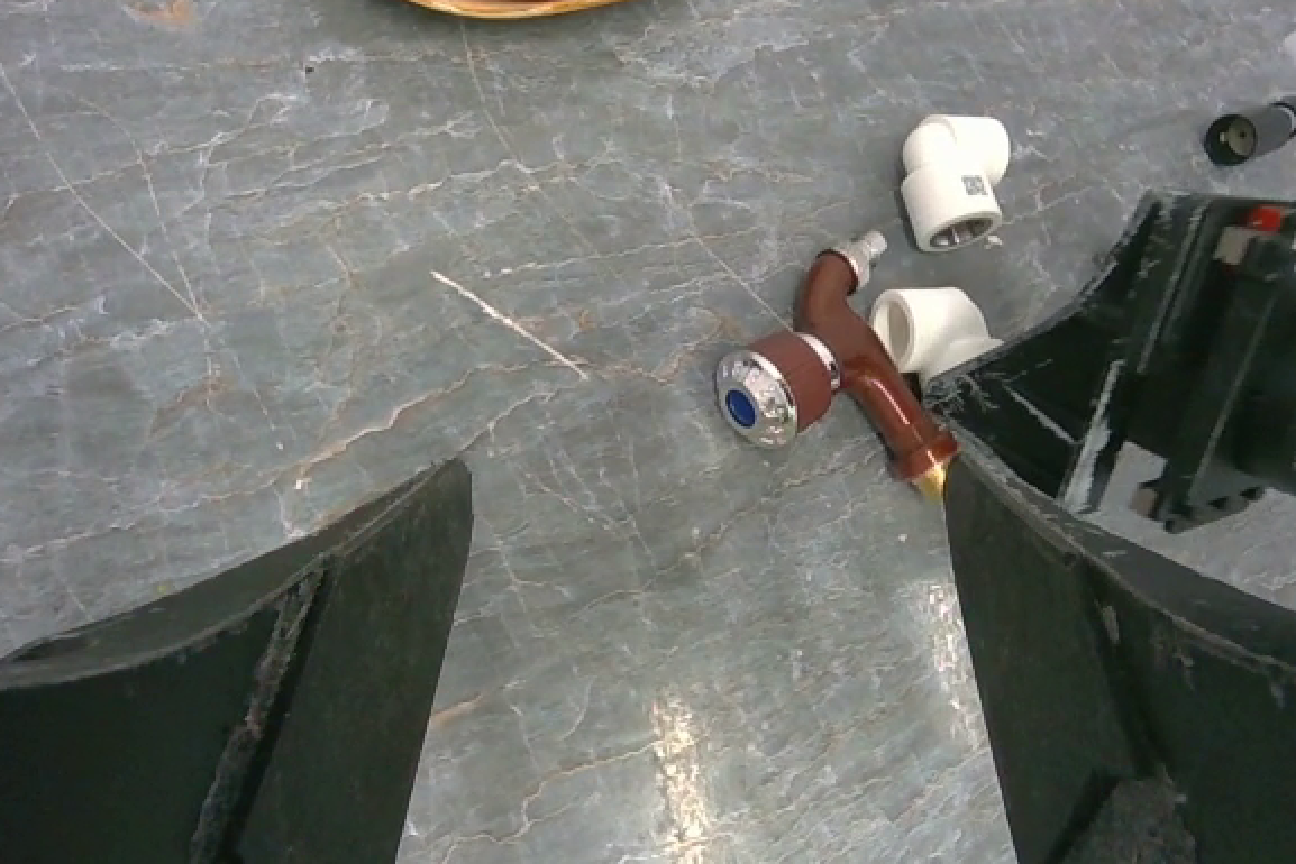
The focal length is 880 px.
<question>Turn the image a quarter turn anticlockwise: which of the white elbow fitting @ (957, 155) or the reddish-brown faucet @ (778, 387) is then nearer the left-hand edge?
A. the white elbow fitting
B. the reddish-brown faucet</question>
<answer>A.</answer>
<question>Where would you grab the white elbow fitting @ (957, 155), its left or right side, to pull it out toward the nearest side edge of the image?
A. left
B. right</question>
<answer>B.</answer>
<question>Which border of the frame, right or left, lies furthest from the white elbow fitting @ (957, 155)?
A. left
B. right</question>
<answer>A.</answer>
